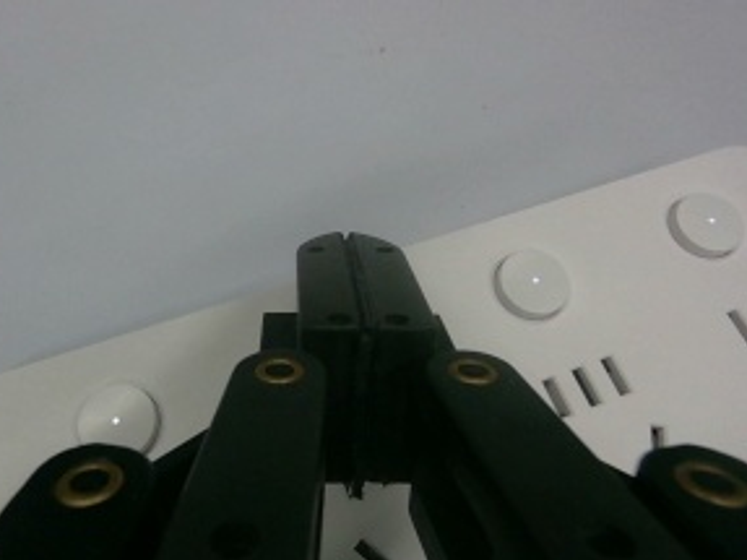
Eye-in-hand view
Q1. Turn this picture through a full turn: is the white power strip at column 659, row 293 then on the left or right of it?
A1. right

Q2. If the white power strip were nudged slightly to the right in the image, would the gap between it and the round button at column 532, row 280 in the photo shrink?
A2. no

